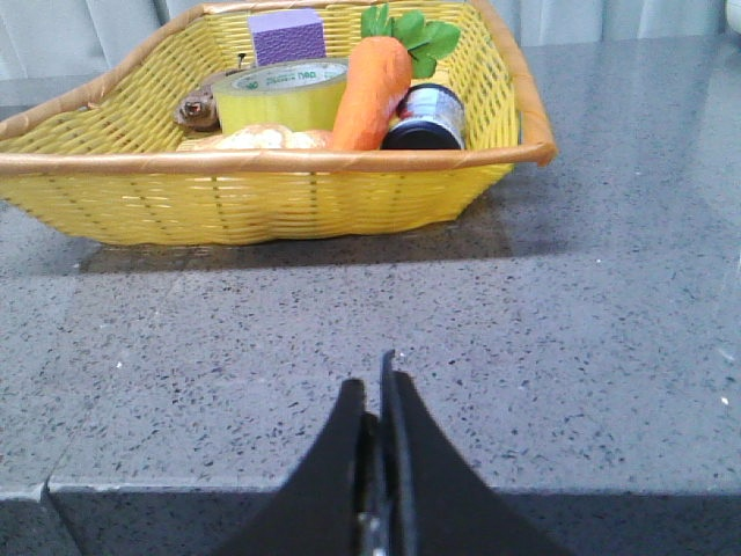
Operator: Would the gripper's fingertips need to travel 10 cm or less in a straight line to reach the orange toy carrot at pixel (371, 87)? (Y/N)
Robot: N
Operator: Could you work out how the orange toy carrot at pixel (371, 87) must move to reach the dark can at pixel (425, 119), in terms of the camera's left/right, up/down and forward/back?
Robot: Right by 2.9 cm, down by 1.9 cm and back by 0.4 cm
